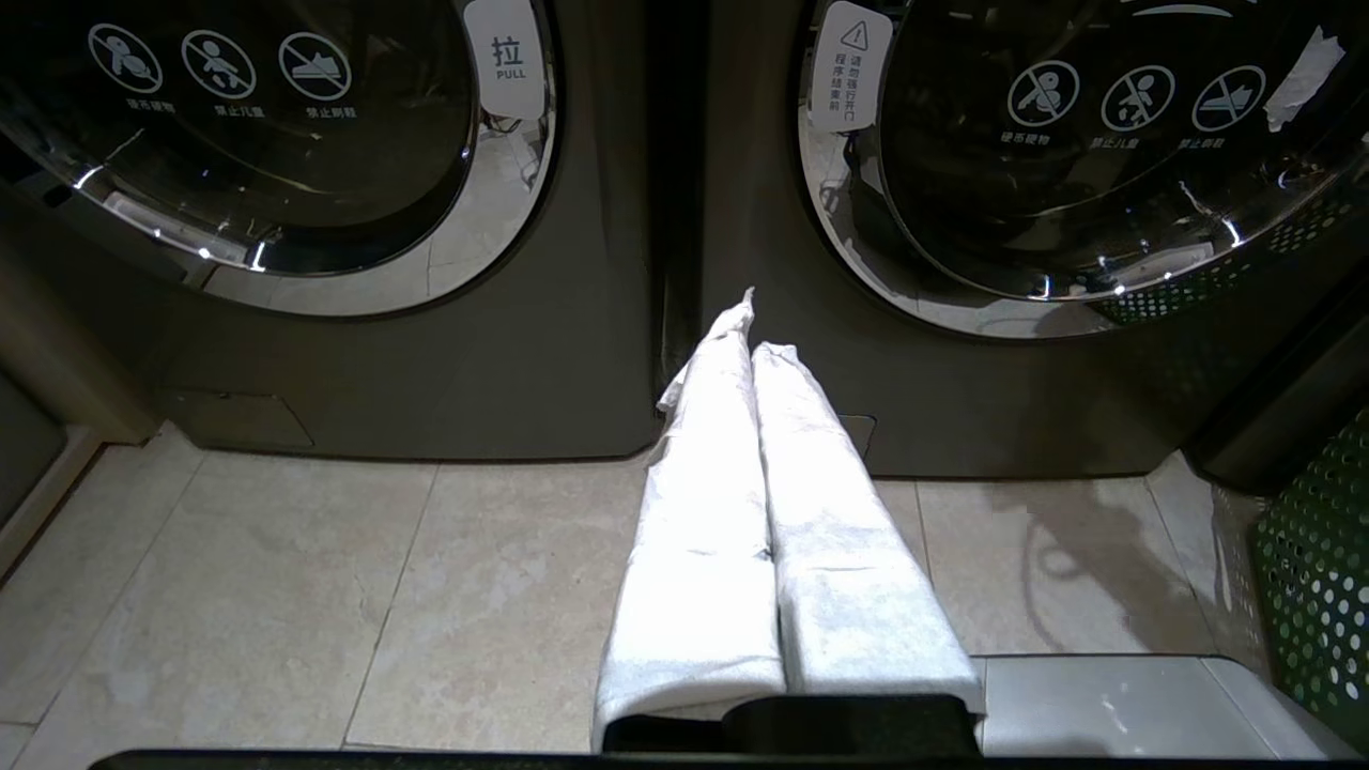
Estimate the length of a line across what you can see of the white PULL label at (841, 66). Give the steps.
Real size ~ 5.4 cm
Edges: (813, 61), (880, 74)
Size in pixels = sqrt((880 - 813)**2 + (74 - 61)**2) = 68 px
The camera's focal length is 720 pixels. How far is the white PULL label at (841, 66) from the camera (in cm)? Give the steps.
Depth = focal length * real size / size in pixels = 720 * 5.4 / 68 = 57.2 cm
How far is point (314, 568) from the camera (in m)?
0.902
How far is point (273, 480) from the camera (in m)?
0.984
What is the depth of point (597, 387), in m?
0.881
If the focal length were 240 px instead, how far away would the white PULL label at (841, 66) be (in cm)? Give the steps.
Depth = focal length * real size / size in pixels = 240 * 5.4 / 68 = 19.1 cm
